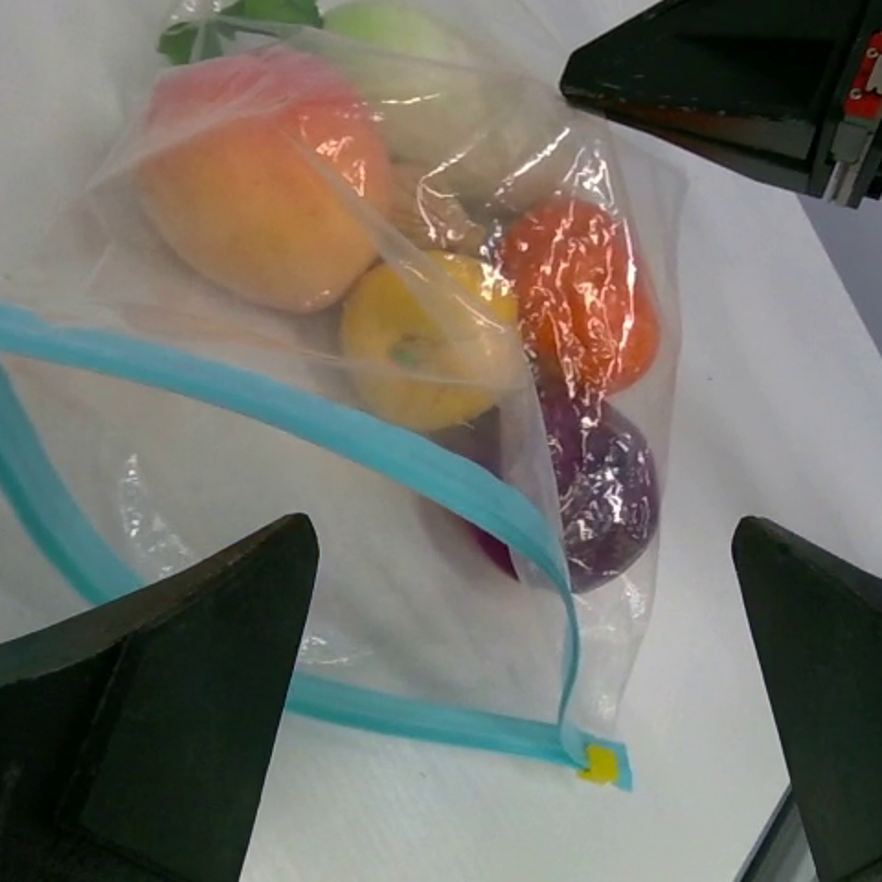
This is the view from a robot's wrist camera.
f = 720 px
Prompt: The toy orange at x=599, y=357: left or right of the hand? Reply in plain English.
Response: Right, judging by the image.

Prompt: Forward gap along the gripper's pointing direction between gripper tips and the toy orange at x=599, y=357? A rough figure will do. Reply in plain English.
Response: 11 cm from the fingertips.

